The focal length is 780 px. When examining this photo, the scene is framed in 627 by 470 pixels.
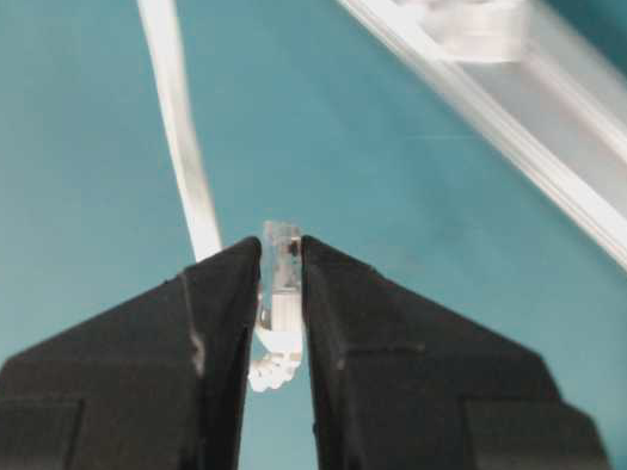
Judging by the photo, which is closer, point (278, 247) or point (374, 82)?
point (278, 247)

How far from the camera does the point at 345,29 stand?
0.242 m

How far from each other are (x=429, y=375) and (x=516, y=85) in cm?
14.7

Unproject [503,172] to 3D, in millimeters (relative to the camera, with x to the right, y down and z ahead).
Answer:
(58, -19, 238)

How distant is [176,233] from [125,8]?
73mm

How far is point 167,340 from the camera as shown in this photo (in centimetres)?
8.7

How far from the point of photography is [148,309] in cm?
9.7

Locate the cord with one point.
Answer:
(178, 119)

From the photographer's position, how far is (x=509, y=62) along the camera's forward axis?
0.211 metres

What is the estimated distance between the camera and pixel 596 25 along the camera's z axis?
0.235m

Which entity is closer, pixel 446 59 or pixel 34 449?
pixel 34 449

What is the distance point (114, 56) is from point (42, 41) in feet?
0.079

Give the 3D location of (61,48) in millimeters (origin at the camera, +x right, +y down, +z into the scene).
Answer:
(-81, -60, 246)

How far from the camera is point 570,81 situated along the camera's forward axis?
8.21 inches

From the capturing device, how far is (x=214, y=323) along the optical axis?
0.094m

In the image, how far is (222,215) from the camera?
24.5 centimetres

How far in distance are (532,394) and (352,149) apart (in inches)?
6.65

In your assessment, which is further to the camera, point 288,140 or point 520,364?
point 288,140
